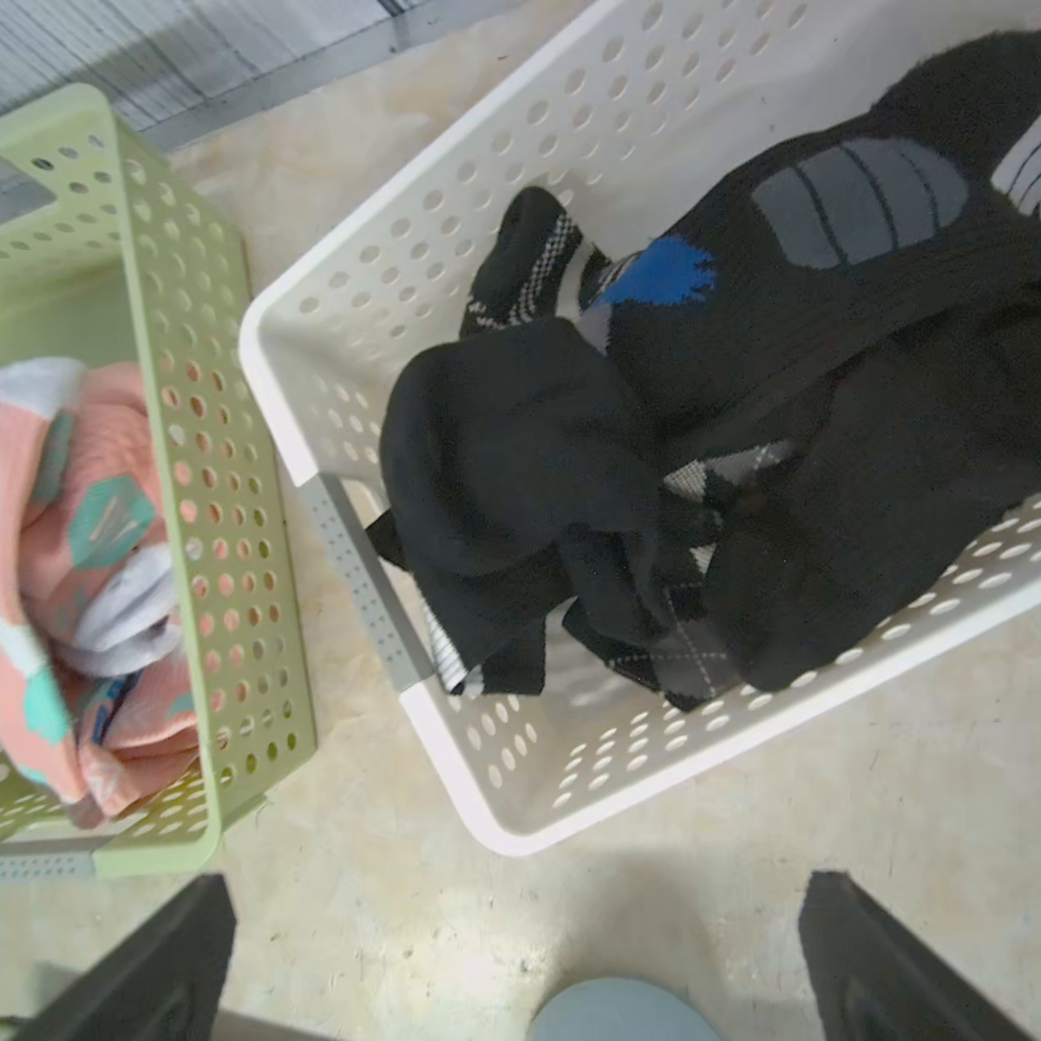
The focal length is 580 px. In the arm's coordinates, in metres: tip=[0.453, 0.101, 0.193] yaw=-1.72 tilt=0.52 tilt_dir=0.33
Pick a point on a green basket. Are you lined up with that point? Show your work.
Green basket: pixel (67, 251)
Spot straight below the gripper: (625, 671)
Error right in the picture ≈ -0.292 m
Error up in the picture ≈ 0.197 m
Picture right, in the arm's axes = (cos(yaw), sin(yaw)) = (cos(-1.72), sin(-1.72)) = (-0.149, -0.989)
Picture up, in the arm's axes = (-sin(yaw), cos(yaw)) = (0.989, -0.149)
Move = error right × picture right + error up × picture up = -0.292 × (-0.149, -0.989) + 0.197 × (0.989, -0.149) = (0.238, 0.259) m
New position = tip + move = (0.453, 0.101) + (0.238, 0.259) = (0.691, 0.360) m
Length of the move = √(0.238² + 0.259²) = 0.352 m
Lined up (within 0.02 m)? 0.352 ≥ 0.02, so no
